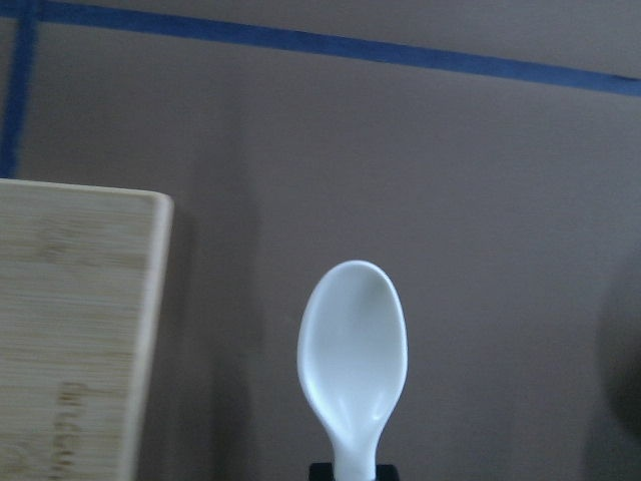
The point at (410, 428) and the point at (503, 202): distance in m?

About 0.118 m.

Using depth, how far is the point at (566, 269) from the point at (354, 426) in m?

About 0.148 m.

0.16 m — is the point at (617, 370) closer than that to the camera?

No.

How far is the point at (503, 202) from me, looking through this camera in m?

About 0.230 m.

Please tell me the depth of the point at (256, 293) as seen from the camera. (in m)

About 0.217 m.

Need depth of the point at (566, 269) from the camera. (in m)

About 0.232 m.

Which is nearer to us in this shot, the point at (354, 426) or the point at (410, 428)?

The point at (354, 426).

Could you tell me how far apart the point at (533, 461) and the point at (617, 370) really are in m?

About 0.062 m.

